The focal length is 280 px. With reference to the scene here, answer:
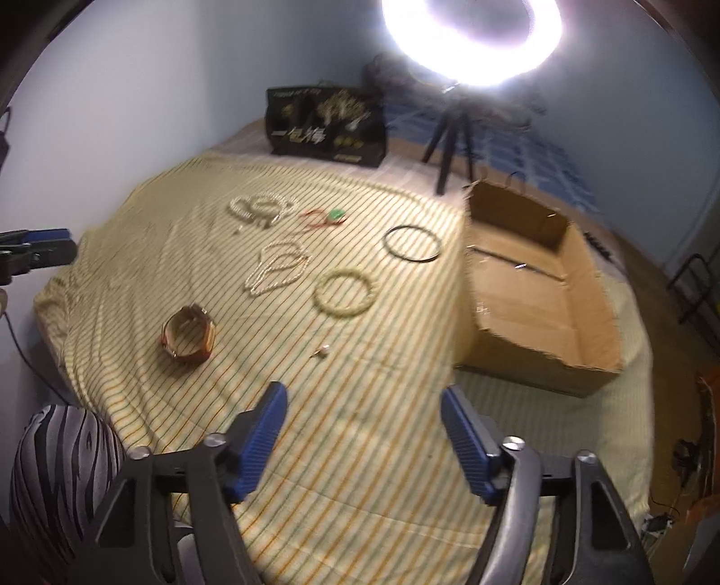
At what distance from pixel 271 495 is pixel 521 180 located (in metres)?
0.753

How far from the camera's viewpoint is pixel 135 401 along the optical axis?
188 millimetres

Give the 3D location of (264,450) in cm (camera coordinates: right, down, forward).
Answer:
(-3.3, 4.6, 8.2)

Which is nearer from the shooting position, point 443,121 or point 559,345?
point 559,345

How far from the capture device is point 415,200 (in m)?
0.378

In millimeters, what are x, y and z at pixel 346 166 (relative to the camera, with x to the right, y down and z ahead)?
(-28, -264, 450)

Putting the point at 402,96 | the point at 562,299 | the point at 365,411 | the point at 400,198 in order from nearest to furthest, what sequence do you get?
the point at 365,411, the point at 562,299, the point at 400,198, the point at 402,96

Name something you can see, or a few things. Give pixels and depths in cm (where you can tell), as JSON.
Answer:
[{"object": "black ring", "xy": [411, 243]}, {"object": "bracelet", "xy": [189, 332]}, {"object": "small bead", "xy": [323, 350], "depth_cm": 23.4}, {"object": "green bangle", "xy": [345, 291]}, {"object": "open cardboard box", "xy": [540, 288], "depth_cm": 29.2}]

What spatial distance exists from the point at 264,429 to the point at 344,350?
0.505ft

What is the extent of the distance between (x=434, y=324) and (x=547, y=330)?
135 millimetres

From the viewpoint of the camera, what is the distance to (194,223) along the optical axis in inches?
13.16

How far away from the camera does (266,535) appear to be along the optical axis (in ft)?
0.469

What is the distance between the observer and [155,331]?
0.770ft

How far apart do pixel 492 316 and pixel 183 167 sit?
625 mm

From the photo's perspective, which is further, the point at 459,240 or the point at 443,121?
the point at 443,121

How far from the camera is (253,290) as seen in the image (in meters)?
0.269

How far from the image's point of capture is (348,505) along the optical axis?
16.3 centimetres

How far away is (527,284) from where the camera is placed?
0.293 meters
